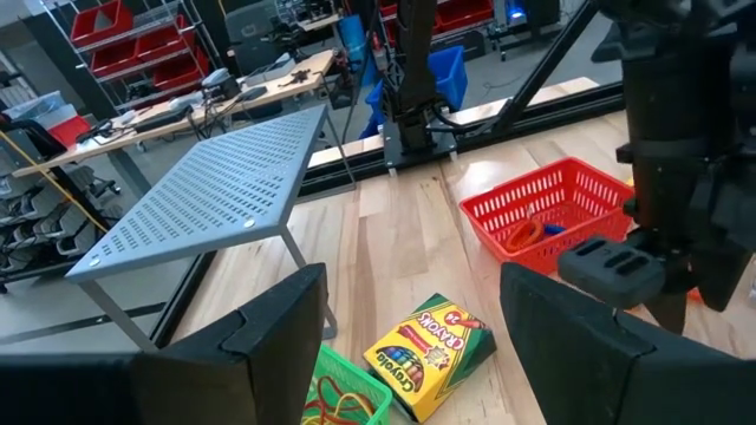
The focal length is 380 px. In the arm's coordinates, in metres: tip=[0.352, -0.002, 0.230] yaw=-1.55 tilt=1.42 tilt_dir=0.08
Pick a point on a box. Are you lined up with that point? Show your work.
Box: at (423, 359)
Where the gripper would land if lowered vertically: below the image
Gap right in the image ≈ -0.040 m
Gap up in the image ≈ 0.140 m
Image right, in the arm's axes = (cos(yaw), sin(yaw)) = (cos(-1.55), sin(-1.55)) = (0.021, -1.000)
Image up, in the arm's axes = (-sin(yaw), cos(yaw)) = (1.000, 0.021)
Move = gap right × image right + gap up × image up = -0.040 × (0.021, -1.000) + 0.140 × (1.000, 0.021) = (0.139, 0.043) m
New position = tip + move = (0.352, -0.002) + (0.139, 0.043) = (0.491, 0.041) m
Length of the move = √(0.139² + 0.043²) = 0.145 m
Lined up (within 0.02 m)? 0.145 ≥ 0.02, so no
